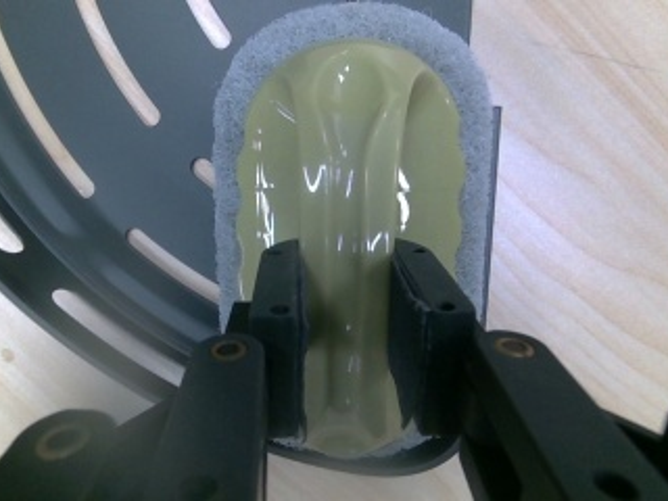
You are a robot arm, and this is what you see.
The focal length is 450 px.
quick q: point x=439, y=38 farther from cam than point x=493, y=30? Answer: Nope.
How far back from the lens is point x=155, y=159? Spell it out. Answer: Eighteen centimetres.
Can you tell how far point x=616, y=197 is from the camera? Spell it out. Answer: Eighteen centimetres.
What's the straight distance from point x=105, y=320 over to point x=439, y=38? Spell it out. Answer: Seventeen centimetres.
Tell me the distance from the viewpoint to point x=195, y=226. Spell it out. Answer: Eighteen centimetres.
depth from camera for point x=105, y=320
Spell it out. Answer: Nineteen centimetres.
